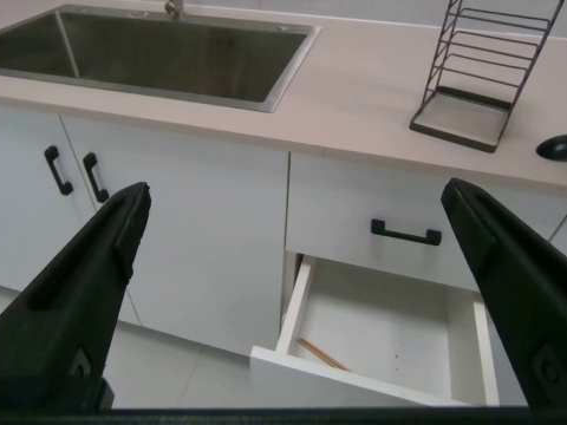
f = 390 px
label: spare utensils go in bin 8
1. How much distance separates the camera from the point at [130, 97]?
It's about 60.9cm away.
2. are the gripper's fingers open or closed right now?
open
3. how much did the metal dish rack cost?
can't tell from the photo
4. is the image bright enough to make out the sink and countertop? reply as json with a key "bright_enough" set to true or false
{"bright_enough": true}
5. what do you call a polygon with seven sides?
a heptagon
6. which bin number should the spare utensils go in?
the spare utensils should go in bin 8.
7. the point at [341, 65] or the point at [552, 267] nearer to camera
It looks like the point at [552, 267] is nearer.
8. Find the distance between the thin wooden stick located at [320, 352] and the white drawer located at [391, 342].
It's about 14.4cm.
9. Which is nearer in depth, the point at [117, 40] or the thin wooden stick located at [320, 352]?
The thin wooden stick located at [320, 352] is nearer.
